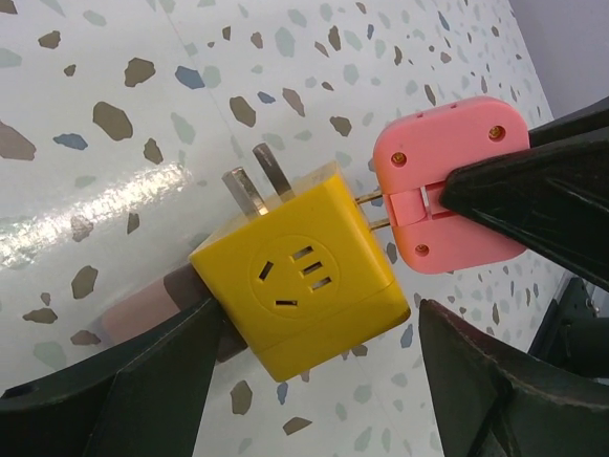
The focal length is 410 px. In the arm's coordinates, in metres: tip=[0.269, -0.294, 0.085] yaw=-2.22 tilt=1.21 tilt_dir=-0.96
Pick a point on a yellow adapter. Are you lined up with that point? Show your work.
Yellow adapter: pixel (298, 289)
Where the gripper would land if lowered straight down: (318, 307)
Error right in the picture ≈ -0.012 m
Error up in the picture ≈ 0.005 m
Picture right, in the arm's axes = (cos(yaw), sin(yaw)) = (cos(-2.22), sin(-2.22)) = (-0.605, -0.797)
Picture up, in the arm's axes = (-sin(yaw), cos(yaw)) = (0.797, -0.605)
Move = error right × picture right + error up × picture up = -0.012 × (-0.605, -0.797) + 0.005 × (0.797, -0.605) = (0.011, 0.007) m
Goal = tip + move = (0.269, -0.294) + (0.011, 0.007) = (0.280, -0.287) m
Distance to move = √(0.011² + 0.007²) = 0.013 m
Lined up (within 0.02 m)? 0.013 < 0.02, so yes
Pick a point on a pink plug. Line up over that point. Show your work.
Pink plug: pixel (444, 148)
Where the gripper would land if lowered straight down: (318, 307)
Error right in the picture ≈ 0.026 m
Error up in the picture ≈ 0.055 m
Picture right, in the arm's axes = (cos(yaw), sin(yaw)) = (cos(-2.22), sin(-2.22)) = (-0.605, -0.797)
Picture up, in the arm's axes = (-sin(yaw), cos(yaw)) = (0.797, -0.605)
Move = error right × picture right + error up × picture up = 0.026 × (-0.605, -0.797) + 0.055 × (0.797, -0.605) = (0.028, -0.054) m
Goal = tip + move = (0.269, -0.294) + (0.028, -0.054) = (0.297, -0.348) m
Distance to move = √(0.028² + (-0.054)²) = 0.061 m
Already lined up (within 0.02 m)? 0.061 ≥ 0.02, so no
